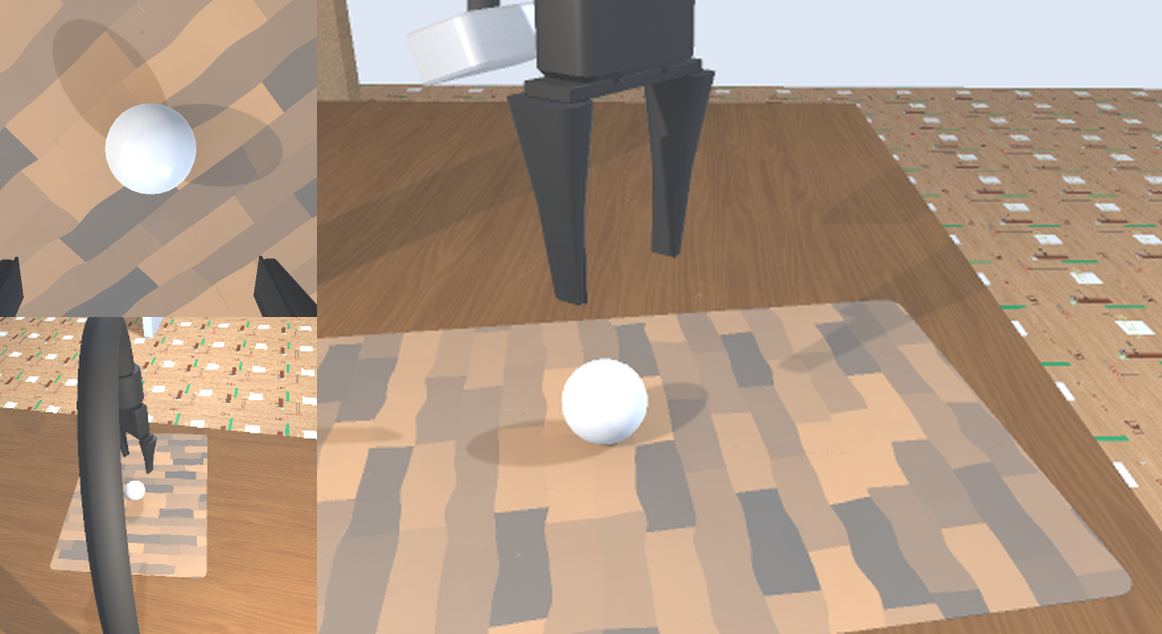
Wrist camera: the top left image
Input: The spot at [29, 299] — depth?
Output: 21.8 centimetres.
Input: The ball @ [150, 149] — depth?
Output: 14.4 centimetres.
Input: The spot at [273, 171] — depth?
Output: 19.4 centimetres.
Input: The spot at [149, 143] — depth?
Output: 14.5 centimetres.
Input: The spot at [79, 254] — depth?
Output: 20.8 centimetres.
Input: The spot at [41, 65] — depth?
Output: 17.3 centimetres.
